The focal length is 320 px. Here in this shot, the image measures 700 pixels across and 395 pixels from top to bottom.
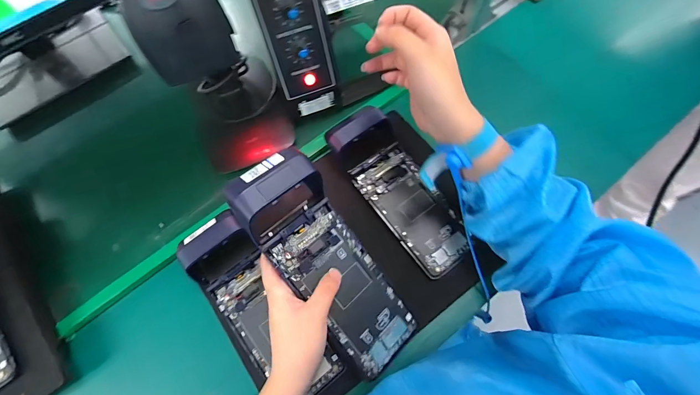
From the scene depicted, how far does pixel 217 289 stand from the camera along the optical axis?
1.221 ft

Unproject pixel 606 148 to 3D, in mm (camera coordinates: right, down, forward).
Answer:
(795, -150, 995)

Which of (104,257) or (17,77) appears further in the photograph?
(17,77)

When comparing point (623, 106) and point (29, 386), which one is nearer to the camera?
point (29, 386)

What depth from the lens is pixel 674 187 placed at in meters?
0.678

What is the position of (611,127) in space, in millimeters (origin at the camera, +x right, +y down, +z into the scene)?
(793, -211, 975)

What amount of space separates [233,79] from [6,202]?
12.72 inches

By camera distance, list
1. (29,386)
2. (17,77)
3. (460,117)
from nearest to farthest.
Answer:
(460,117), (29,386), (17,77)

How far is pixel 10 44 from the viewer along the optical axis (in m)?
0.434

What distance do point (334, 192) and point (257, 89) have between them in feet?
0.615

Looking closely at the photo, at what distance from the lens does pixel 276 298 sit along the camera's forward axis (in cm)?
28.6

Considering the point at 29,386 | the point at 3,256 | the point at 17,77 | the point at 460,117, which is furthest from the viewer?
the point at 17,77

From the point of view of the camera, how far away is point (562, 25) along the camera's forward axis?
819 mm

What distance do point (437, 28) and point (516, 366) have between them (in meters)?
0.285

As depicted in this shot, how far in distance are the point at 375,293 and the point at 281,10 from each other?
305 mm

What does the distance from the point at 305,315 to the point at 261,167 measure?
13.4 centimetres

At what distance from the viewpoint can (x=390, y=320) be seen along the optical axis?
1.042ft

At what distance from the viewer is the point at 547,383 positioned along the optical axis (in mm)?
221

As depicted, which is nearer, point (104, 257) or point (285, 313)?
point (285, 313)

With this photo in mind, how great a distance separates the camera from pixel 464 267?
1.257 ft

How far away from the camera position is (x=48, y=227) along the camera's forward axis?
409 mm

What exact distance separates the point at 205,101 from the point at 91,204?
0.681 ft

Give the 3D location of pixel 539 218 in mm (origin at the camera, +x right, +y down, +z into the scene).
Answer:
(169, 18, 286)
